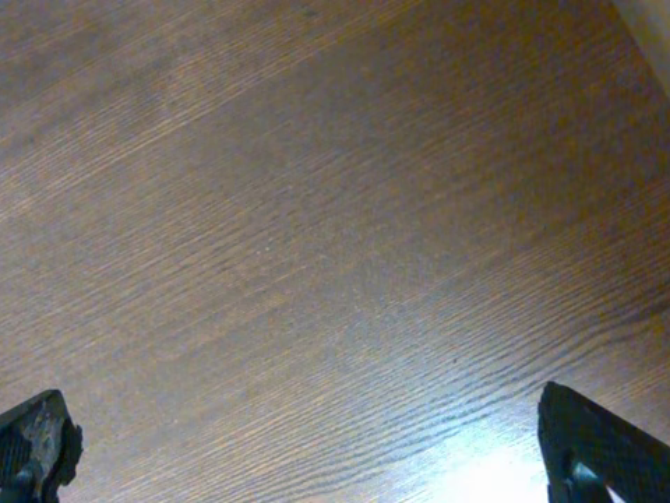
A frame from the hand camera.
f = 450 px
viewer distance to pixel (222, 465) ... 29.9 cm.
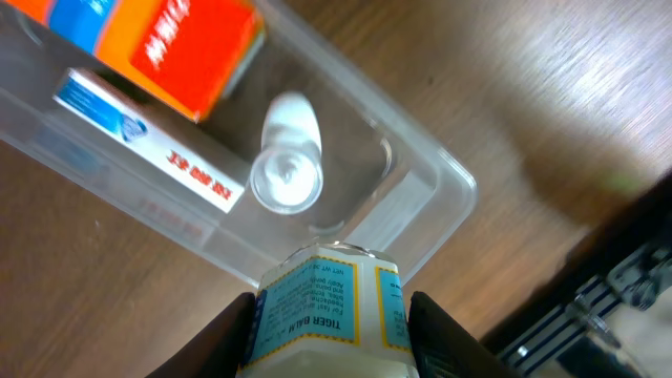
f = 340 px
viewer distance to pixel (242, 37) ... 17.4 cm.
